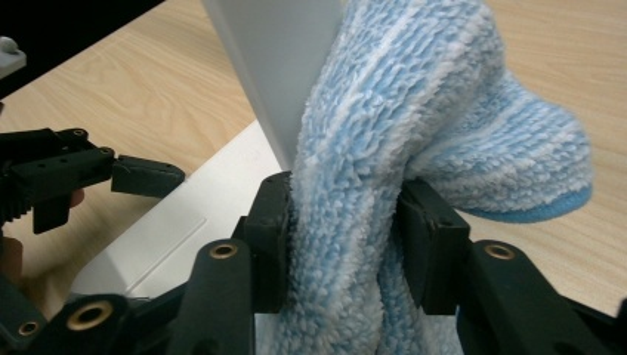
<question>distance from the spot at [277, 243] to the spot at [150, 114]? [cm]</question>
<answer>approximately 25.9 cm</answer>
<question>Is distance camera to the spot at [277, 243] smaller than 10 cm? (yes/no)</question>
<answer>yes</answer>
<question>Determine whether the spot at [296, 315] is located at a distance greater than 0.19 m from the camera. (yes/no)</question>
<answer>no</answer>
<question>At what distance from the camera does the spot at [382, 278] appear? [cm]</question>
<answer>approximately 8.7 cm</answer>
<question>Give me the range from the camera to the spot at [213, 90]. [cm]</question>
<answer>approximately 28.3 cm</answer>
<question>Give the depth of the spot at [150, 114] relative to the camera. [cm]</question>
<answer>approximately 28.1 cm</answer>
